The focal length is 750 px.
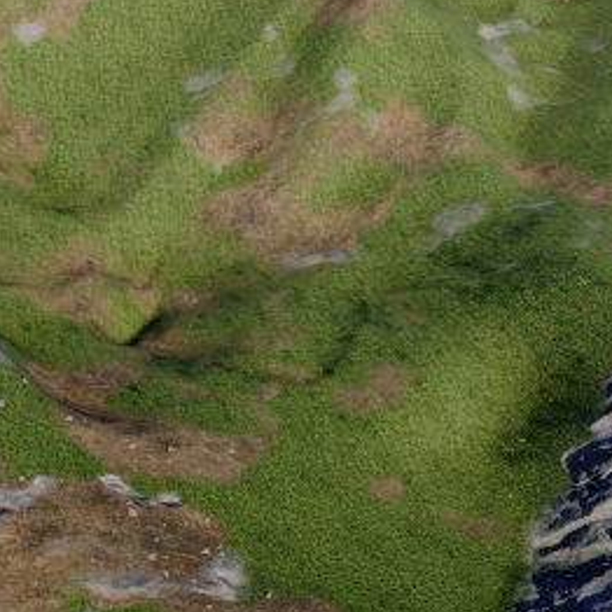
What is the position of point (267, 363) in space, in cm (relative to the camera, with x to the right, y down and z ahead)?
(-202, 296, 3655)

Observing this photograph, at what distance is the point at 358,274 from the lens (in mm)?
44329

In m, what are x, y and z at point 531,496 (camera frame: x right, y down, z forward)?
(9.54, 8.34, 32.40)

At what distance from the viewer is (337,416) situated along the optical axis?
3385 cm

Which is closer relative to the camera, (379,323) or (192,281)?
(379,323)

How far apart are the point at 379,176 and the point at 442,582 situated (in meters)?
29.5

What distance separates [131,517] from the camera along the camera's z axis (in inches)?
907

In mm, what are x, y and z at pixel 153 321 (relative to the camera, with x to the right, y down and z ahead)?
(-8613, 1024, 41431)

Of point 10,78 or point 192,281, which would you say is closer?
point 192,281

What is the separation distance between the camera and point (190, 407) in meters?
31.8

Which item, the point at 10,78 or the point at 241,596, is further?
the point at 10,78

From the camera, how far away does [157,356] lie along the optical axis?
1467 inches

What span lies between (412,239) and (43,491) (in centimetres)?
3020

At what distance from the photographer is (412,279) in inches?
1744

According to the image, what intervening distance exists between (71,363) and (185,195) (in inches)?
657

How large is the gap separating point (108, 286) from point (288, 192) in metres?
13.2

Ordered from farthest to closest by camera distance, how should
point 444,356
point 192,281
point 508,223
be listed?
1. point 508,223
2. point 192,281
3. point 444,356

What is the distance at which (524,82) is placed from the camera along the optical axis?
6001 cm

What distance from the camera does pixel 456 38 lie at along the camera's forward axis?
59023mm

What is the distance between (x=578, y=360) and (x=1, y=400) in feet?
88.4

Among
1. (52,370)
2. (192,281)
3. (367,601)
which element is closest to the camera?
(367,601)

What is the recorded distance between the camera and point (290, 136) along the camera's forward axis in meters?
50.7

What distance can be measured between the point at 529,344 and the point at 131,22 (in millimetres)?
34274
